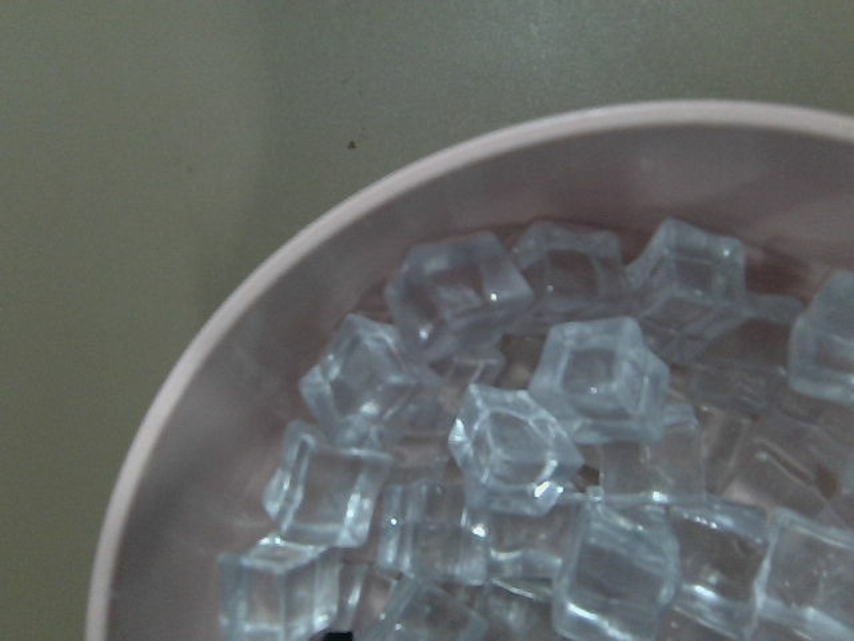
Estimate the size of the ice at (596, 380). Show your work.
Physical size: about 3.3 cm
Opposite edges: (530, 382), (668, 378)
Apparent size = sqrt((668 - 530)^2 + (382 - 378)^2) = 138 px
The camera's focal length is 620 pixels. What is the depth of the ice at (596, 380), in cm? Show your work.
Distance from the camera = focal length * physical size / apparent size = 620 * 3.3 / 138 = 14.8 cm
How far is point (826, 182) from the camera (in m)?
0.10
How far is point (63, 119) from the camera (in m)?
0.21
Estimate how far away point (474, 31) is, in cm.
19.0
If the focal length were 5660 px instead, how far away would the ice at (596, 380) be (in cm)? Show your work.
Distance from the camera = focal length * physical size / apparent size = 5660 * 3.3 / 138 = 135.3 cm
